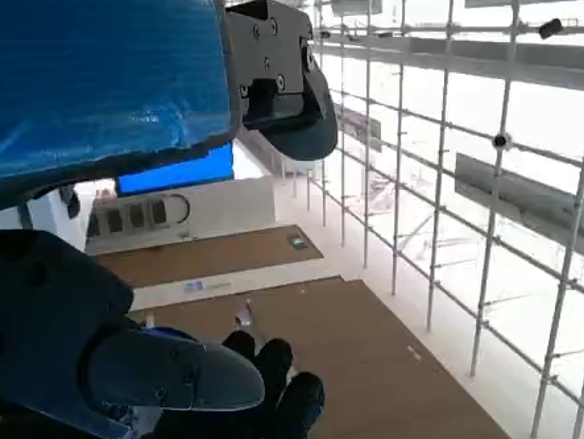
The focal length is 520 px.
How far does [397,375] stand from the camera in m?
3.163

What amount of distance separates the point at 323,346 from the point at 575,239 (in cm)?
160.3

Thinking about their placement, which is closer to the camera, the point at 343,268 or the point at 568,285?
the point at 568,285

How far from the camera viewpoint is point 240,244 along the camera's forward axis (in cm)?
493.4

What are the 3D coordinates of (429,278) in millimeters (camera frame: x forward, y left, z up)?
(4160, -1067, -470)

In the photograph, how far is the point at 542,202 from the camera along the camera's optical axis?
3180 millimetres

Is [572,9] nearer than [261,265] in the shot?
Yes

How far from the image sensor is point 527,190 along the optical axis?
10.725 ft

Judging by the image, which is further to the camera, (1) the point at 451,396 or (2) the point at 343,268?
(2) the point at 343,268

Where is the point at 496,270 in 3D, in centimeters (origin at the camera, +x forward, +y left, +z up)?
(366.2, -138.9, -35.6)

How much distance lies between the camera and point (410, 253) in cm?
445.7

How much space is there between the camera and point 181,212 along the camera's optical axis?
191.44 inches

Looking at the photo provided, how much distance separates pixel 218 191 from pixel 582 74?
10.054 ft

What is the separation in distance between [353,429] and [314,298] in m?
1.303

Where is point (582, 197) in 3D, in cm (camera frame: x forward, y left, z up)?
(295.4, -156.5, 11.8)

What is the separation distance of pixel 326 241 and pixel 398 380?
2.037 meters

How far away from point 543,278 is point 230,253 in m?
2.580

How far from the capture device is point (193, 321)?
3.722m

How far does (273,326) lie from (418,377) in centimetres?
103.5

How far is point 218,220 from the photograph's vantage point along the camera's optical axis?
4968 millimetres

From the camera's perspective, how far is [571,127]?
299.6cm
